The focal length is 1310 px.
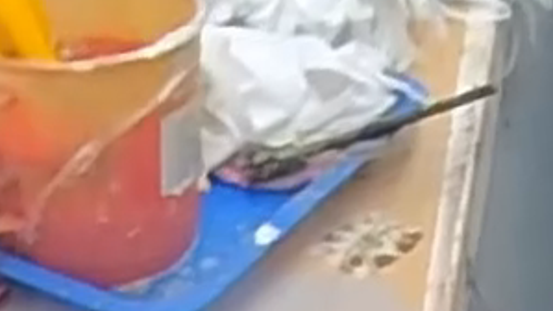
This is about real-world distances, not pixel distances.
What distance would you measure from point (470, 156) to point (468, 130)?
0.024 metres

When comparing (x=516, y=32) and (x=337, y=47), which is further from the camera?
(x=516, y=32)

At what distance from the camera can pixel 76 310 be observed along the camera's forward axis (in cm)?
58.4

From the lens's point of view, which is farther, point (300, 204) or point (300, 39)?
point (300, 39)

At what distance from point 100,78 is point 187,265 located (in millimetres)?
116

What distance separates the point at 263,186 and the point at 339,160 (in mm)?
48

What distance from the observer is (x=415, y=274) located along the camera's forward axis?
64.7cm

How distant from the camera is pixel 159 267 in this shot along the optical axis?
0.638m

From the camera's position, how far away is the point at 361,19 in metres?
0.810

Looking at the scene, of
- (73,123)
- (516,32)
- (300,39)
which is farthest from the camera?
(516,32)

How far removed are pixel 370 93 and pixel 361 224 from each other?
0.338ft

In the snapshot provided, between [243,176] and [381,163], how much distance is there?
75 millimetres

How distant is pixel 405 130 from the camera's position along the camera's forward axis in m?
0.716

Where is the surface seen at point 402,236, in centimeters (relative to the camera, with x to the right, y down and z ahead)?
(6.4, 4.1, 67.6)

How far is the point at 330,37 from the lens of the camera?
0.783 meters

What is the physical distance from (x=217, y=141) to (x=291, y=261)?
0.097 m

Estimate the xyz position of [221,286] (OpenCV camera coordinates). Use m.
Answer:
(-0.026, 0.060, 0.602)

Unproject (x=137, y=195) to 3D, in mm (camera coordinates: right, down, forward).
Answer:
(-64, 18, 605)

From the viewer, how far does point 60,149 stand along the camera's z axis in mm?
594

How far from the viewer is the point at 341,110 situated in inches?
29.24

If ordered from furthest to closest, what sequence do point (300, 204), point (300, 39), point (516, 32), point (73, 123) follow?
point (516, 32) → point (300, 39) → point (300, 204) → point (73, 123)

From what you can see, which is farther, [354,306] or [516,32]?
[516,32]

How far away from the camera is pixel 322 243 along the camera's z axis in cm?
66.3
